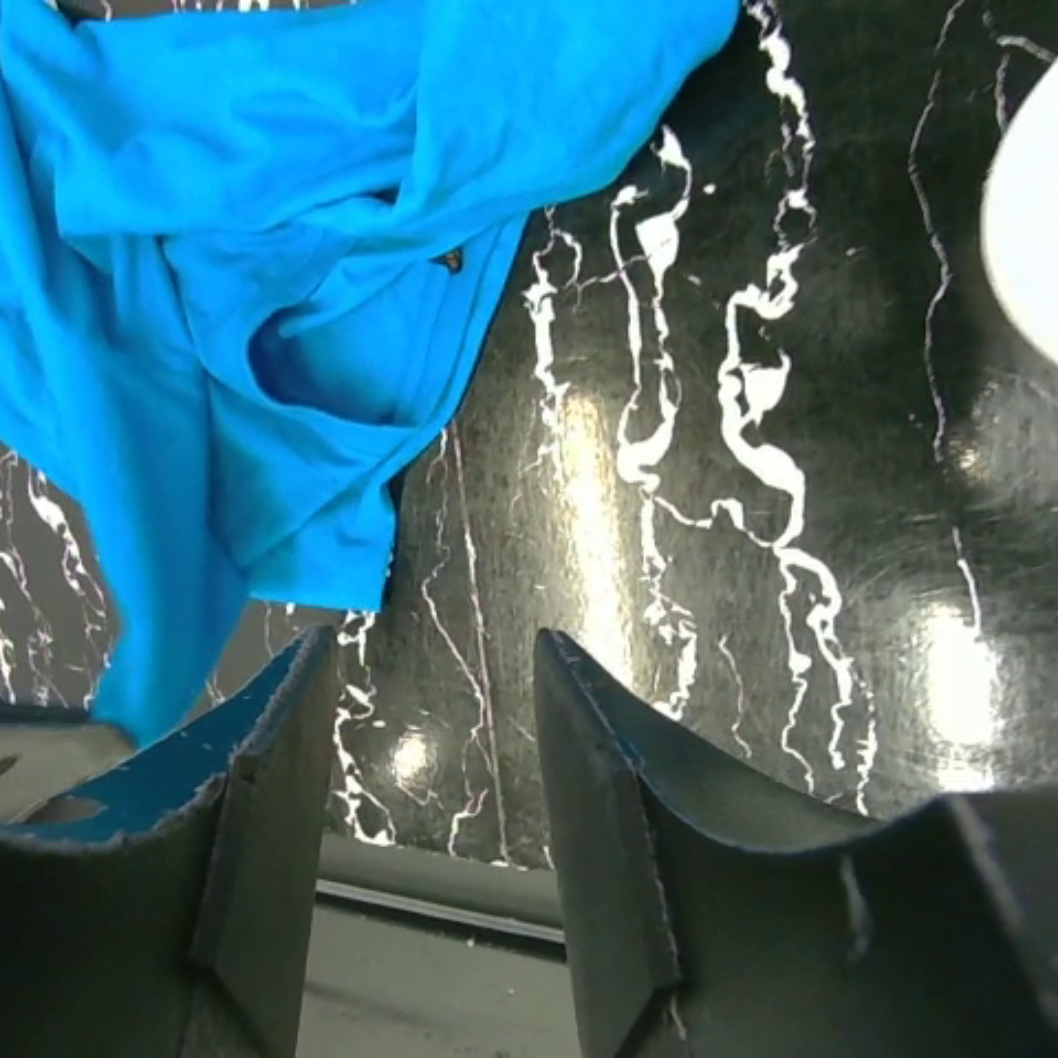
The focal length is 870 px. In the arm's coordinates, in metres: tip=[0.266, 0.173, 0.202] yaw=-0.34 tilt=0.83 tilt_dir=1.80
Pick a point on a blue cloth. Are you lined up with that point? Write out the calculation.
Blue cloth: at (181, 219)
Spot straight below the gripper: (708, 501)
Offset right in the image ≈ -0.214 m
Offset up in the image ≈ 0.109 m
Image right, in the arm's axes = (cos(yaw), sin(yaw)) = (cos(-0.34), sin(-0.34)) = (0.943, -0.333)
Image up, in the arm's axes = (-sin(yaw), cos(yaw)) = (0.333, 0.943)
Move = offset right · image right + offset up · image up = -0.214 · (0.943, -0.333) + 0.109 · (0.333, 0.943) = (-0.166, 0.174) m
Target = tip + move = (0.266, 0.173) + (-0.166, 0.174) = (0.100, 0.347) m
Distance to move = √((-0.166)² + 0.174²) = 0.240 m
Lined up (within 0.02 m)? 0.240 ≥ 0.02, so no
